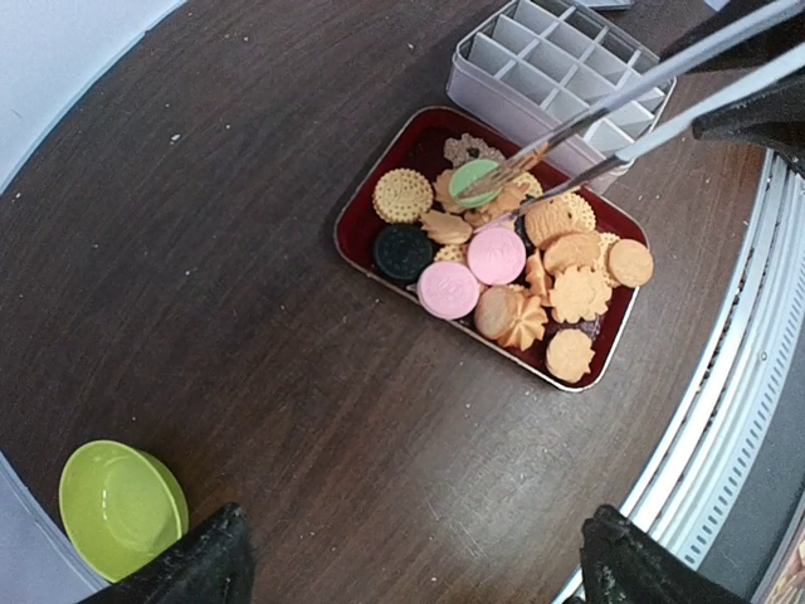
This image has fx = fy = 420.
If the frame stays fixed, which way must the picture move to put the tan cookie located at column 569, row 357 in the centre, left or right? Left
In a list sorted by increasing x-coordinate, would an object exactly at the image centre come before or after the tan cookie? Before
